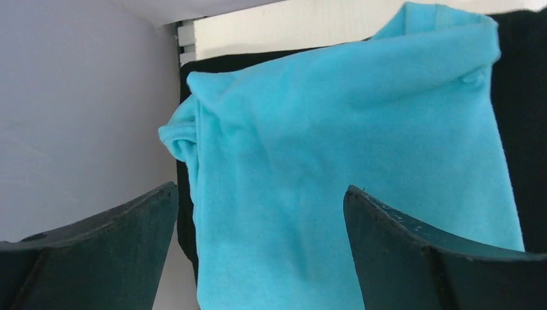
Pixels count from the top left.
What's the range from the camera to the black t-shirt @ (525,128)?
7 in.

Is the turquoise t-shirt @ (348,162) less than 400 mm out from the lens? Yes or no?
Yes.

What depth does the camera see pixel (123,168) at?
10 in.

